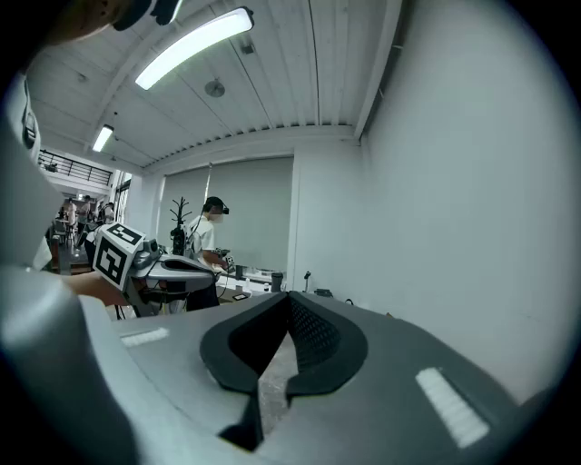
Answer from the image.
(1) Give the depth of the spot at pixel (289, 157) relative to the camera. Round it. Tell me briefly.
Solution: That's 2.2 m.
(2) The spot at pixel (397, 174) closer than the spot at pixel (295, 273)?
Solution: yes
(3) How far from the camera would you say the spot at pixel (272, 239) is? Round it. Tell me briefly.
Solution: Roughly 2.2 m from the viewpoint.
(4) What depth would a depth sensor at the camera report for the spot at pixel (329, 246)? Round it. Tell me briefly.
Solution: Looks like 1.8 m.
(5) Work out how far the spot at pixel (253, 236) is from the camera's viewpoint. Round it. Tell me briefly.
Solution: The depth is 2.3 m.
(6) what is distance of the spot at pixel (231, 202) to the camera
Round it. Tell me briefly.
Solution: 2.4 m from the camera.
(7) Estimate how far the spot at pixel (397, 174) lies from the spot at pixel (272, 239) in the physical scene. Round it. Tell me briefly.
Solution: I get 1.9 m.
